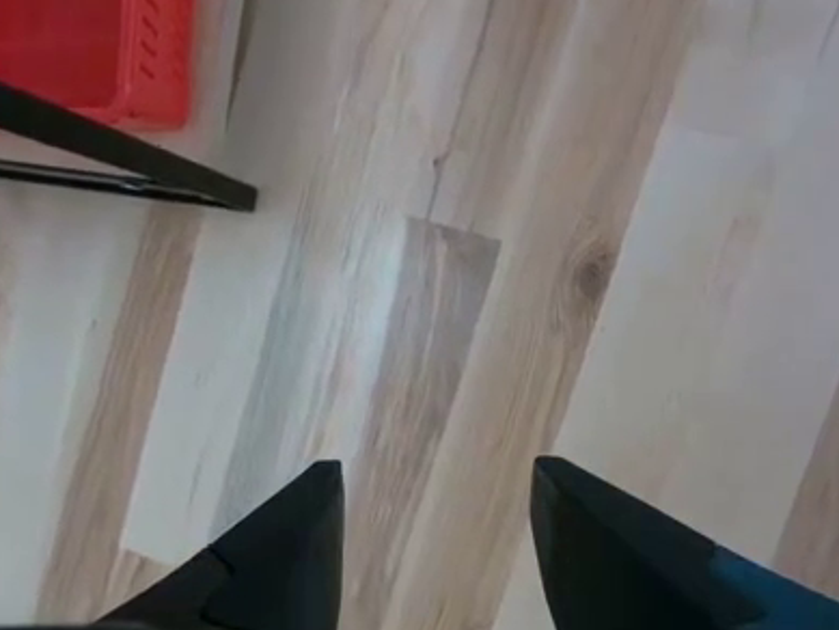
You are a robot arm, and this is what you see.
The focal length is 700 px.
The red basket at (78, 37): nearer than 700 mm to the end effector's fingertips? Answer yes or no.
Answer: yes
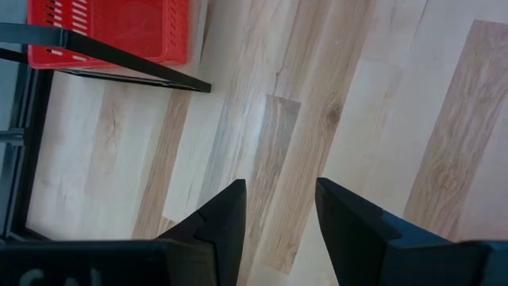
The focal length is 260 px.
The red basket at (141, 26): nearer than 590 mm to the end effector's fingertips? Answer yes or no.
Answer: yes
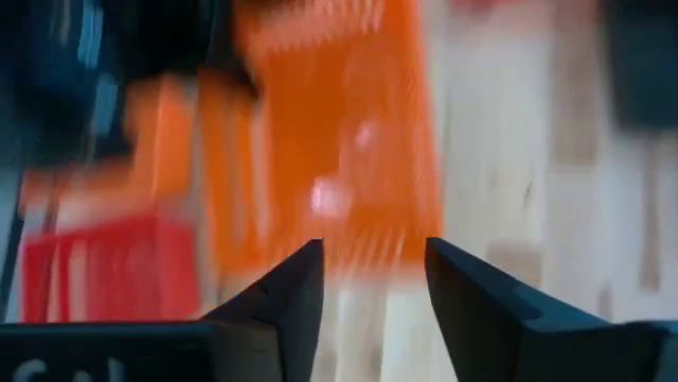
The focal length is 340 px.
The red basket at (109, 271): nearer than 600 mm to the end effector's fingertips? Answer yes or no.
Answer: yes
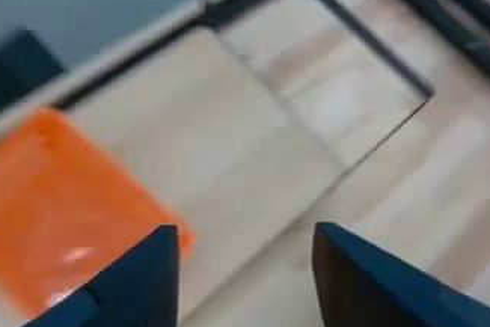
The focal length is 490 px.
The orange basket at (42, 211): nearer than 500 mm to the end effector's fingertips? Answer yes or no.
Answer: yes
